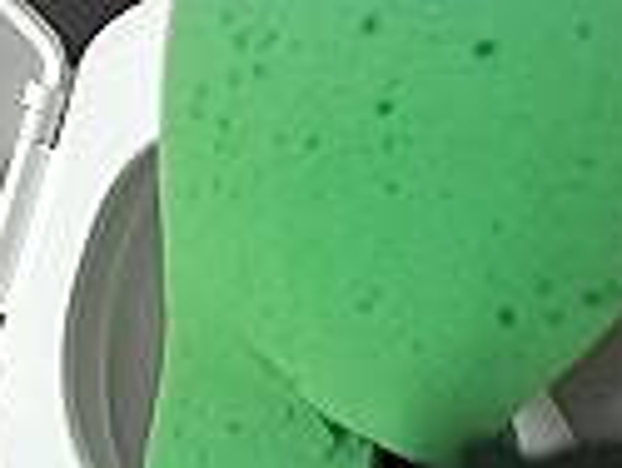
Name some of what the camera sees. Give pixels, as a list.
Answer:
- sponge [435, 211]

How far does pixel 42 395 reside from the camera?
29.0 cm

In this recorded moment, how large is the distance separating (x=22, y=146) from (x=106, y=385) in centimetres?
18.3

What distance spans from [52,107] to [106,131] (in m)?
0.062

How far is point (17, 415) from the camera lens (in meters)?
0.298

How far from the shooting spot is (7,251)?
0.322m

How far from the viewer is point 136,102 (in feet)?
0.915

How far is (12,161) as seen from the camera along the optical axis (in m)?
0.327

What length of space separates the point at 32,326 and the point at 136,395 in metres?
0.094

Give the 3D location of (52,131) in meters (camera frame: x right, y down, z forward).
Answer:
(-0.183, -0.072, 0.321)

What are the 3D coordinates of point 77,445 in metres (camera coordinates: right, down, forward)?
(-0.141, 0.128, 0.271)

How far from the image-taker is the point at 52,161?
1.048 ft

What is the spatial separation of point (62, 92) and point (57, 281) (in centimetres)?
13.5

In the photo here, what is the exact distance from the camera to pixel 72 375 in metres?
0.293

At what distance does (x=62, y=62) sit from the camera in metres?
0.325
